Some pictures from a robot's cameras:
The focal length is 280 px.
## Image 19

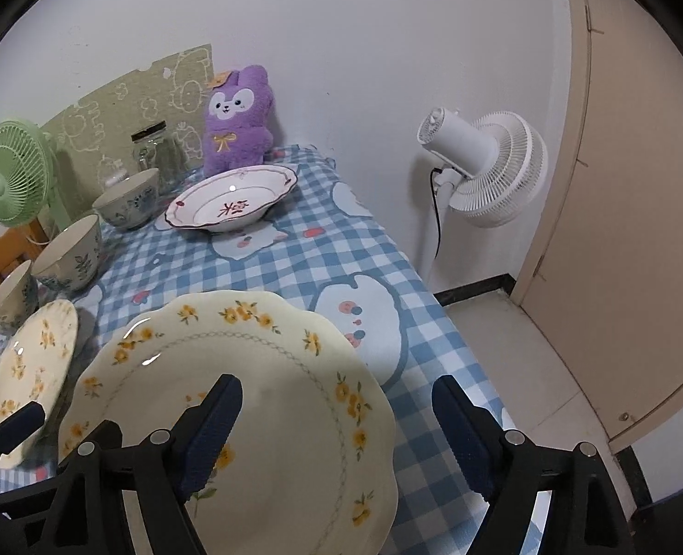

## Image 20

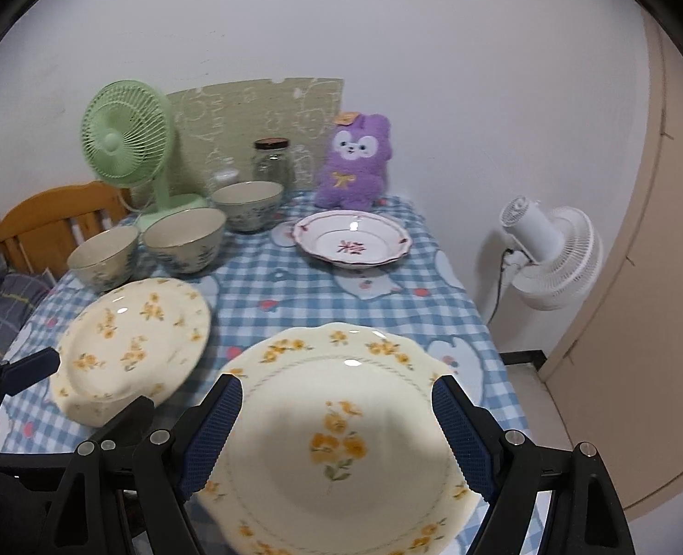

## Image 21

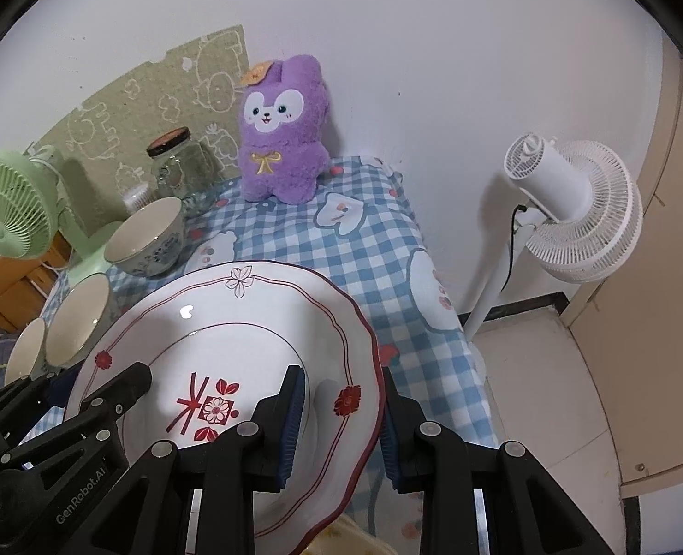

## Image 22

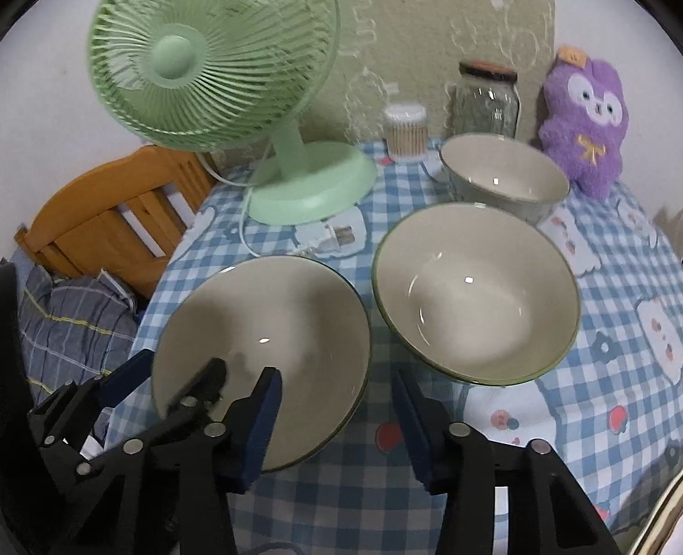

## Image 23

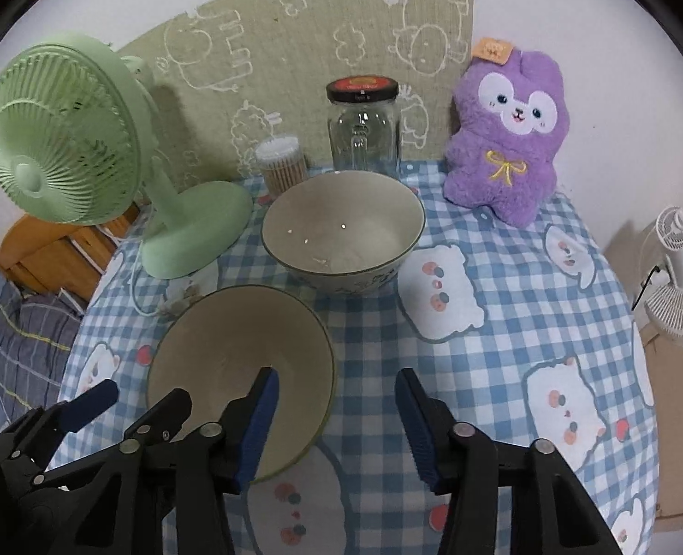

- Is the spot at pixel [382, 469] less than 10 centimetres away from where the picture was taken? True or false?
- false
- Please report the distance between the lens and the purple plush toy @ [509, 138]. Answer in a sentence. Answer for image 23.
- Looking through the camera, the purple plush toy @ [509, 138] is about 22.7 centimetres away.
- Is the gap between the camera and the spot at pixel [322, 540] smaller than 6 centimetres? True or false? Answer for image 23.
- false
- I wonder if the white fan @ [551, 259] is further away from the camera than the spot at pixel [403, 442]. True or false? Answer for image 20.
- true
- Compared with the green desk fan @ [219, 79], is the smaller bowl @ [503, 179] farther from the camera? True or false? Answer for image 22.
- true
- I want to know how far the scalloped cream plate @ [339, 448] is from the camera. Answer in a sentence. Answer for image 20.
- The depth of the scalloped cream plate @ [339, 448] is 18.9 centimetres.
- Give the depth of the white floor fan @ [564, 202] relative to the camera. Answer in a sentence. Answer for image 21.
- Along the camera's viewing axis, the white floor fan @ [564, 202] is 35.3 centimetres out.
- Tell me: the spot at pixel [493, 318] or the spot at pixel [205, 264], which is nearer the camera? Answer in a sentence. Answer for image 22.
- Between the spot at pixel [493, 318] and the spot at pixel [205, 264], the one more in the foreground is the spot at pixel [493, 318].
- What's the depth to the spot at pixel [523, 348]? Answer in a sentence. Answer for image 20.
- Relative to the camera, the spot at pixel [523, 348] sits at a depth of 110.3 centimetres.
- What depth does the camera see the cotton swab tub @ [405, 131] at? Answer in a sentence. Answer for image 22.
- By my estimate, the cotton swab tub @ [405, 131] is 31.1 centimetres from the camera.
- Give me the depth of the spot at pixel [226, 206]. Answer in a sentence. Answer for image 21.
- The image puts the spot at pixel [226, 206] at a depth of 41.6 centimetres.
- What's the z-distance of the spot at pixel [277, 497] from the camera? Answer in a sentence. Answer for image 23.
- The distance between the lens and the spot at pixel [277, 497] is 15.4 centimetres.
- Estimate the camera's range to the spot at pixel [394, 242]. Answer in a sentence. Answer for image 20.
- The range from the camera to the spot at pixel [394, 242] is 43.4 centimetres.
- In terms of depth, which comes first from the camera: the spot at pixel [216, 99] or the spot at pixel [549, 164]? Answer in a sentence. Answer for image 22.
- Of the spot at pixel [216, 99] and the spot at pixel [549, 164], nearest the camera position is the spot at pixel [216, 99].
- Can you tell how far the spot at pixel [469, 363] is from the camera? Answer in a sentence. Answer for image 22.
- The spot at pixel [469, 363] lies at roughly 16.2 centimetres from the camera.
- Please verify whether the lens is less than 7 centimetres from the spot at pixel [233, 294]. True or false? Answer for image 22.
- false
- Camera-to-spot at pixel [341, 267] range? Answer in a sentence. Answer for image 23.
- The range from the camera to the spot at pixel [341, 267] is 23.8 centimetres.
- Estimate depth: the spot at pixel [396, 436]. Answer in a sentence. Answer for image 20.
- In camera coordinates, the spot at pixel [396, 436] has a depth of 19.6 centimetres.
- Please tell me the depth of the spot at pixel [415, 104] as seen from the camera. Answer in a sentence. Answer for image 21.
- From the lens, the spot at pixel [415, 104] is about 41.9 centimetres away.
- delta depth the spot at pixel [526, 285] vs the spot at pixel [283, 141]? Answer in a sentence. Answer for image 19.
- The extra depth of the spot at pixel [526, 285] over the spot at pixel [283, 141] is 50.1 centimetres.
